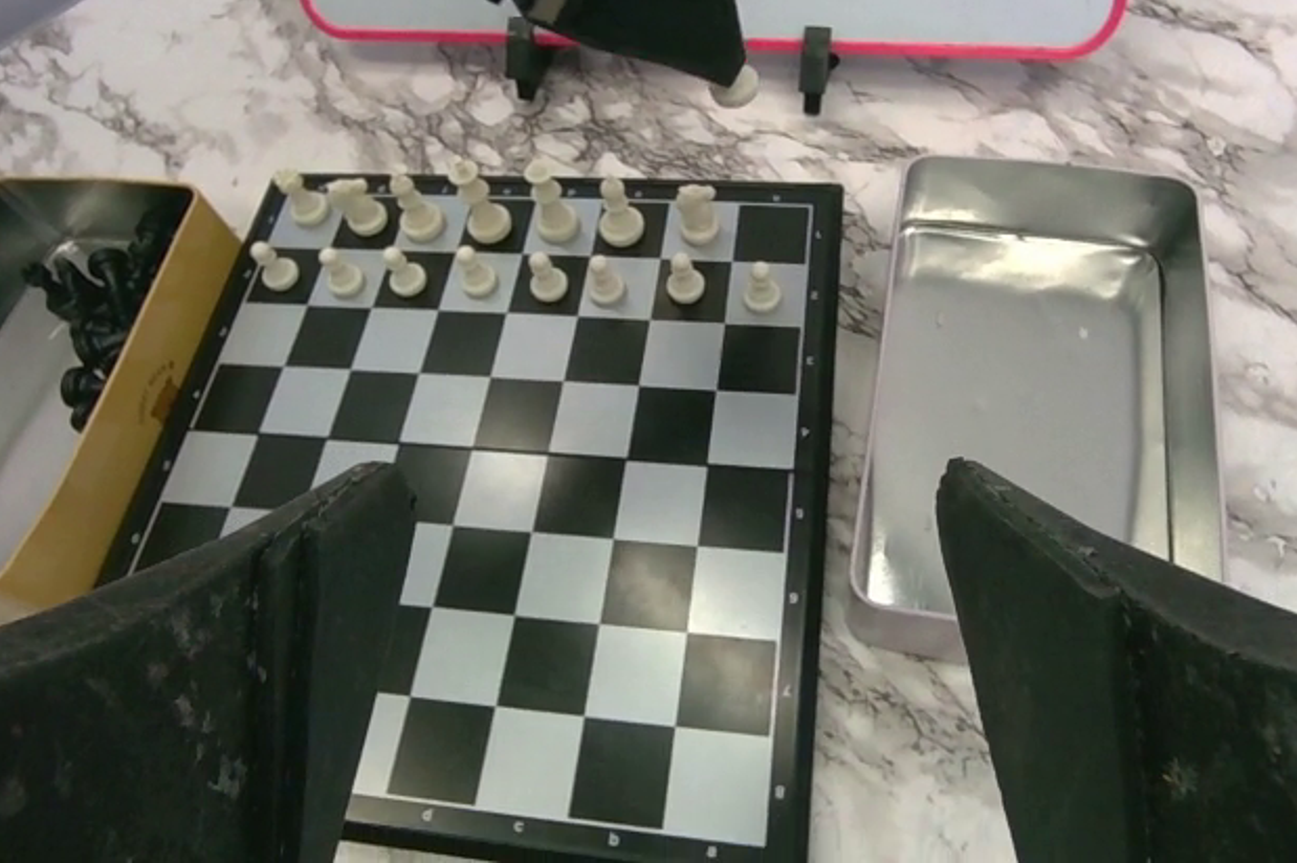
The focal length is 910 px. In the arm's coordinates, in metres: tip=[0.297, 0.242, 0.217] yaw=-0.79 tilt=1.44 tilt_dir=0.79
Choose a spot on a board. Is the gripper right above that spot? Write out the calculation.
Board: pixel (602, 432)
Where the gripper would land: (737, 717)
Offset right in the picture ≈ -0.051 m
Offset up in the picture ≈ 0.108 m
Picture right, in the arm's axes = (cos(yaw), sin(yaw)) = (cos(-0.79), sin(-0.79)) = (0.704, -0.710)
Picture up, in the arm's axes = (-sin(yaw), cos(yaw)) = (0.710, 0.704)
Move = offset right × picture right + offset up × picture up = -0.051 × (0.704, -0.710) + 0.108 × (0.710, 0.704) = (0.041, 0.112) m
Goal = tip + move = (0.297, 0.242) + (0.041, 0.112) = (0.338, 0.354) m
Distance to move = √(0.041² + 0.112²) = 0.119 m
Lined up (within 0.02 m)? 0.119 ≥ 0.02, so no
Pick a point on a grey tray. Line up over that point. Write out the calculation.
Grey tray: pixel (1046, 382)
Where the gripper would land: (737, 717)
Offset right in the picture ≈ 0.129 m
Offset up in the picture ≈ 0.127 m
Picture right, in the arm's axes = (cos(yaw), sin(yaw)) = (cos(-0.79), sin(-0.79)) = (0.704, -0.710)
Picture up, in the arm's axes = (-sin(yaw), cos(yaw)) = (0.710, 0.704)
Move = offset right × picture right + offset up × picture up = 0.129 × (0.704, -0.710) + 0.127 × (0.710, 0.704) = (0.181, -0.002) m
Goal = tip + move = (0.297, 0.242) + (0.181, -0.002) = (0.478, 0.240) m
Distance to move = √(0.181² + (-0.002)²) = 0.181 m
Lined up before moving (within 0.02 m)? 0.181 ≥ 0.02, so no
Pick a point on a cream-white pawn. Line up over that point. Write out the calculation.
Cream-white pawn: pixel (405, 271)
Where the gripper would land: (737, 717)
Offset right in the picture ≈ -0.142 m
Offset up in the picture ≈ 0.188 m
Picture right, in the arm's axes = (cos(yaw), sin(yaw)) = (cos(-0.79), sin(-0.79)) = (0.704, -0.710)
Picture up, in the arm's axes = (-sin(yaw), cos(yaw)) = (0.710, 0.704)
Move = offset right × picture right + offset up × picture up = -0.142 × (0.704, -0.710) + 0.188 × (0.710, 0.704) = (0.034, 0.233) m
Goal = tip + move = (0.297, 0.242) + (0.034, 0.233) = (0.331, 0.475) m
Distance to move = √(0.034² + 0.233²) = 0.235 m
Lined up before moving (within 0.02 m)? 0.235 ≥ 0.02, so no
